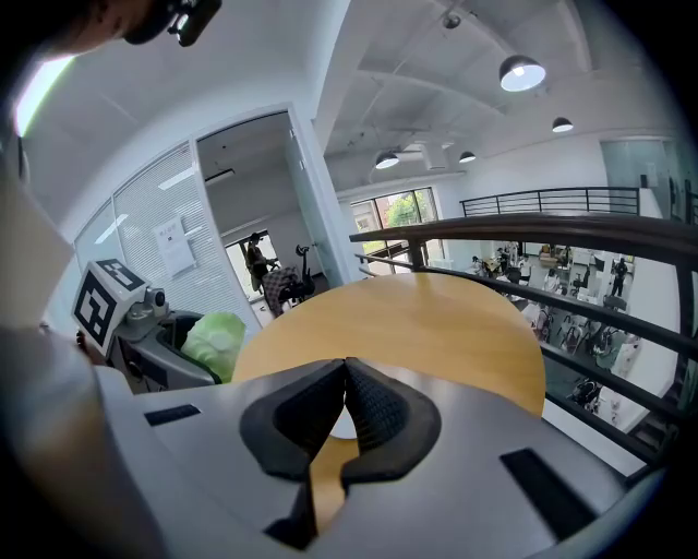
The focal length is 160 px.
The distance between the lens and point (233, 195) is 323.8cm.
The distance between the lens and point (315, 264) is 430.1cm.
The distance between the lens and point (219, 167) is 255.0cm.
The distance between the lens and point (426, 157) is 317.1cm.
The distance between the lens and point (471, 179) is 461.6cm.
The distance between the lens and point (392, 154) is 288.8cm.
